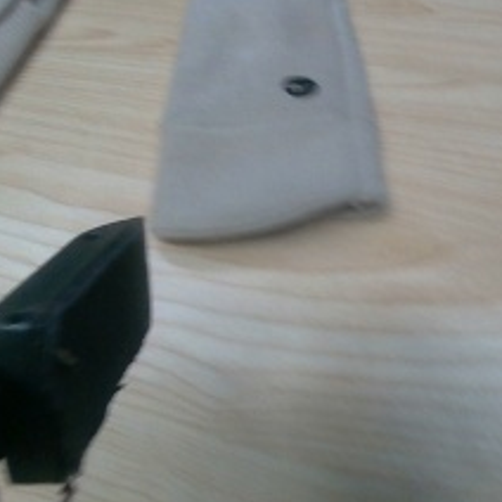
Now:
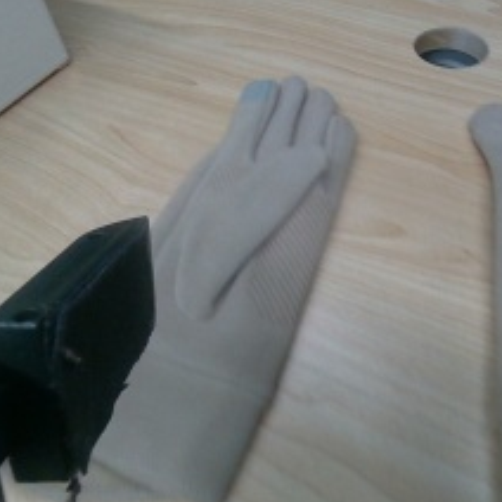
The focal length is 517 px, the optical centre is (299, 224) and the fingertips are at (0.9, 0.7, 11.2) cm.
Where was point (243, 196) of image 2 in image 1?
out of view
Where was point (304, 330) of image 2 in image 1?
[1, 108]
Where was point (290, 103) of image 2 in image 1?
out of view
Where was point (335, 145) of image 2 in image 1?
out of view
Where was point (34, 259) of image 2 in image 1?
out of view
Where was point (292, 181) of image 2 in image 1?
out of view
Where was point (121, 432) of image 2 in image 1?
out of view
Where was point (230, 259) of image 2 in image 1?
out of view
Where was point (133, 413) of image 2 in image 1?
out of view
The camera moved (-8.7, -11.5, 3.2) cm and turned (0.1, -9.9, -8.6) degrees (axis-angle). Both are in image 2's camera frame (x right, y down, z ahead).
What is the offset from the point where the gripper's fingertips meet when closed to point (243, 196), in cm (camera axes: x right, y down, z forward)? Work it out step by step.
Same point in image 1: out of view, so can't triangulate
Depth by eye ≈ 25.2 cm
Right of the camera = (x - centre x) × depth / focal length = (243 - 299) × 25.2 / 517 = -2.7 cm
Down from the camera = (y - centre y) × depth / focal length = (196 - 224) × 25.2 / 517 = -1.4 cm
Offset = (right, down, depth) - fingertips = (-2.7, -1.4, 25.2) - (0.9, 0.7, 11.2) = (-3.6, -2.1, 14.0) cm
Would the fingertips close on that exact spot? no
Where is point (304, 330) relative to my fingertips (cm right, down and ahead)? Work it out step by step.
Same point in image 1: (1, 108)
Lens distortion: small
With the camera's turn undone = (1, 108) rotated by (-0.1, 9.9, 8.6) degrees = (128, 84)
Shift in y = 84 - 330 = -246 px
Pixels from centre = 84 - 224 = -140 px
Depth = (focal length × move down - pixels from centre × move ahead) / shift = (517 × (-11.5) - (-140) × 3.2) / (-246) = (-5945.5 - (-448)) / (-246) = -5497.5 / (-246) = 22.3 cm
Right of the camera = (x - centre x) × depth / focal length = (304 - 299) × 22.3 / 517 = 0.2 cm
Down from the camera = (y - centre y) × depth / focal length = (330 - 224) × 22.3 / 517 = 4.6 cm
Offset = (right, down, depth) - fingertips = (0.2, 4.6, 22.3) - (0.9, 0.7, 11.2) = (-0.7, 3.9, 11.1) cm
Would the fingertips close on that exact spot? no
